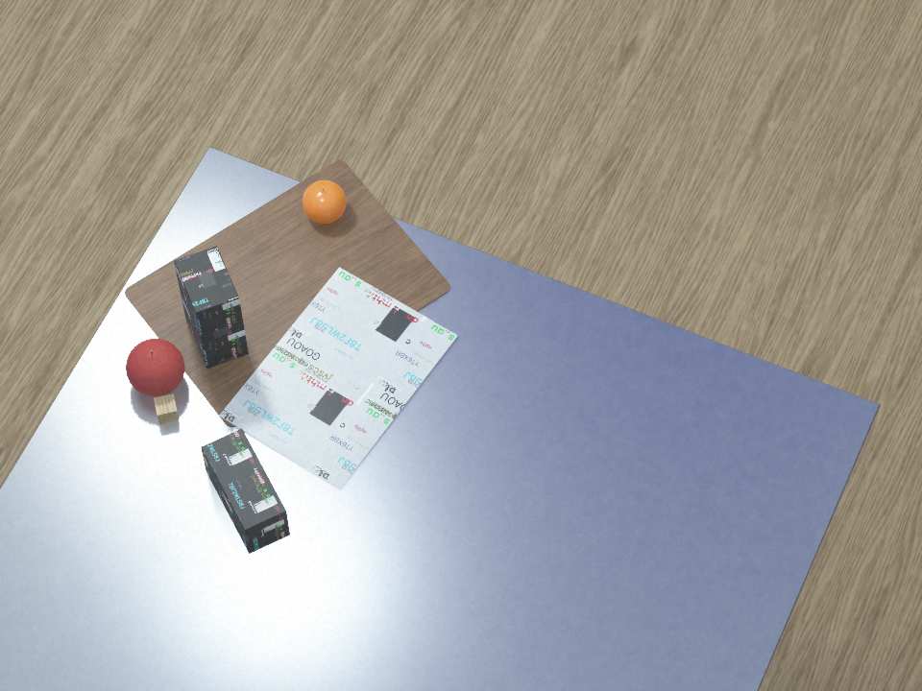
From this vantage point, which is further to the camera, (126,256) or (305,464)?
(126,256)

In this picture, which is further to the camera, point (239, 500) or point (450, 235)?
point (450, 235)

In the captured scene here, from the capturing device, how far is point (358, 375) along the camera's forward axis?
11.744ft

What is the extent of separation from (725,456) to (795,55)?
5.119 ft

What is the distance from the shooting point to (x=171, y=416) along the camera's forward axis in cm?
353.5

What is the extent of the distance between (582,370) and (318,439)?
39.1 centimetres

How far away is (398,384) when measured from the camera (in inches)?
140.63

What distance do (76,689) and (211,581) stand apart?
235 mm

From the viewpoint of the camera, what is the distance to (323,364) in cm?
358.9

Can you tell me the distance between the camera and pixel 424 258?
3.68 m

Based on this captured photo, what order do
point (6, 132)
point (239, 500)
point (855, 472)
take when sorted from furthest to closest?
point (6, 132) > point (855, 472) > point (239, 500)

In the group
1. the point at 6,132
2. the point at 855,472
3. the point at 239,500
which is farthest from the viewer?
the point at 6,132

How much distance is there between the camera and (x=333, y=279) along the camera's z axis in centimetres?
365.9

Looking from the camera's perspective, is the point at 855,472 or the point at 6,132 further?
the point at 6,132

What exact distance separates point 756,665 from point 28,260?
6.104 ft

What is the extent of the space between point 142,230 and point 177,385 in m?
1.19

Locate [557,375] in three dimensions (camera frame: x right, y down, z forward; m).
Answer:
(0.138, 0.043, 3.580)

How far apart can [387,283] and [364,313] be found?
0.197 ft

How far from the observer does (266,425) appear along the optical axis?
3.54 metres

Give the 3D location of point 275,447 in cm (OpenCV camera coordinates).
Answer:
(-26.2, 14.4, 352.3)

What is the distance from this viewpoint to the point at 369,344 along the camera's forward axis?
11.828ft

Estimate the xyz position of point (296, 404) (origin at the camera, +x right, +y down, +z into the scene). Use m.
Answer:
(-0.234, 0.084, 3.557)

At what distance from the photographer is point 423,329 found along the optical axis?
3.62 meters
